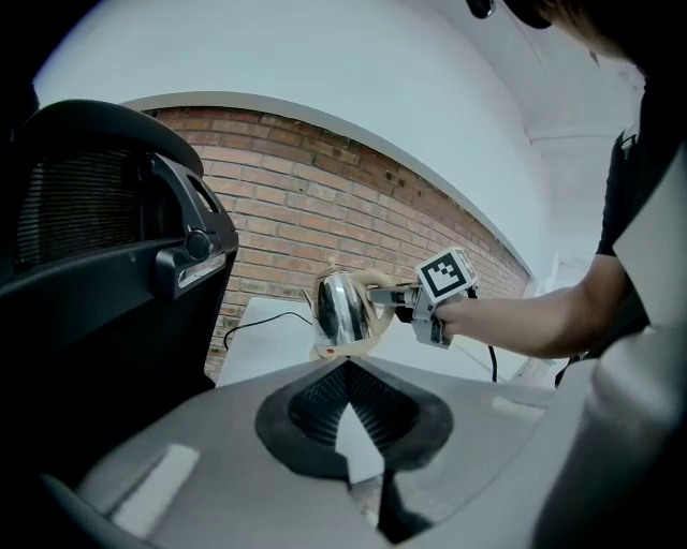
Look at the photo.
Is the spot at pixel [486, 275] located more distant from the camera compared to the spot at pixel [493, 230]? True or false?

true

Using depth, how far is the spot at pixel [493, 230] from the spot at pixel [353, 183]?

43.2 inches

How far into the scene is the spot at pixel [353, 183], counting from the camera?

24.2 inches

